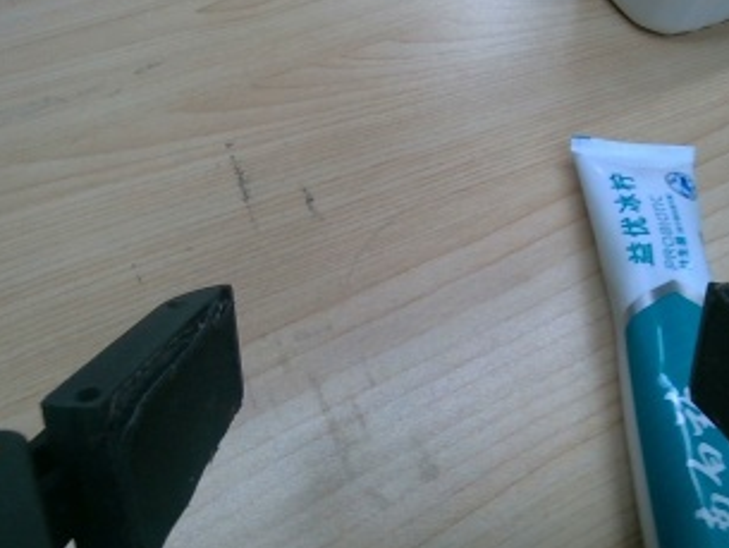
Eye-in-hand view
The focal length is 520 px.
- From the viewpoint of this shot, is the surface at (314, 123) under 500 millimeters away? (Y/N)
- Y
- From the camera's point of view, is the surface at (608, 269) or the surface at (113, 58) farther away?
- The surface at (113, 58).
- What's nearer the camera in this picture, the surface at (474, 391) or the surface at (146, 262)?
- It's the surface at (474, 391).
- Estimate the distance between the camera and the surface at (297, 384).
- Looks like 160 millimeters.
